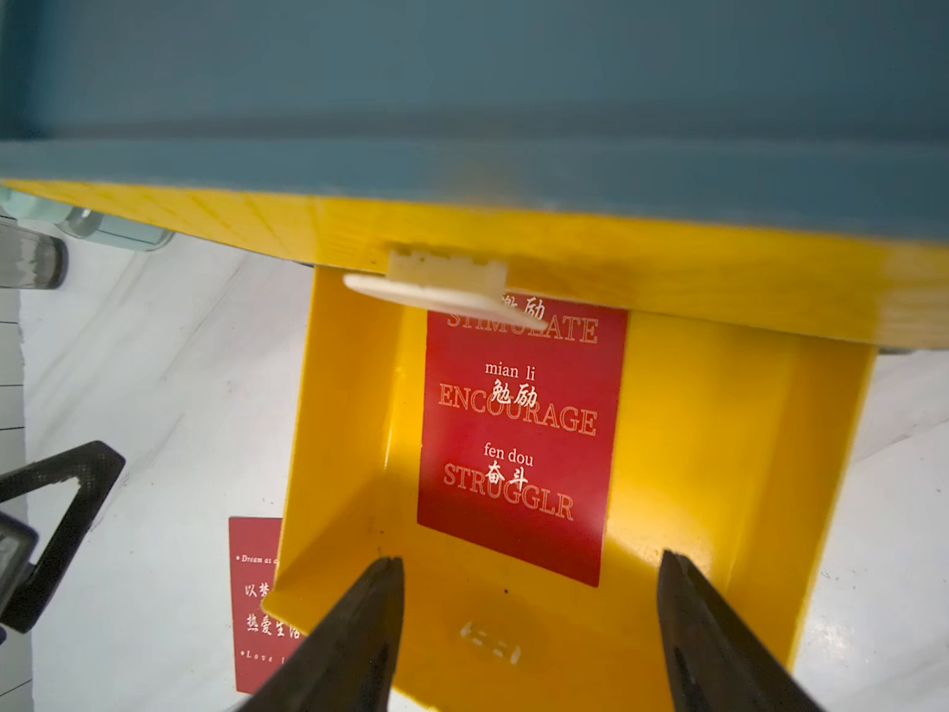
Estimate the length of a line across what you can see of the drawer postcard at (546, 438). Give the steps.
Physical span: about 9.7 cm
Edge pixels: (422, 425), (614, 446)
Span in pixels = sqrt((614 - 422)^2 + (446 - 425)^2) = 193 px
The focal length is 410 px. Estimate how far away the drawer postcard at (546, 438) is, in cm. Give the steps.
Distance = focal length * physical span / span in pixels = 410 * 9.7 / 193 = 20.6 cm
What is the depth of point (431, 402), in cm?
21.1
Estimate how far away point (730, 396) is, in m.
0.16
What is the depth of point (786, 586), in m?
0.12
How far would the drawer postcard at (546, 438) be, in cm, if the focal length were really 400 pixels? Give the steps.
Distance = focal length * physical span / span in pixels = 400 * 9.7 / 193 = 20.1 cm
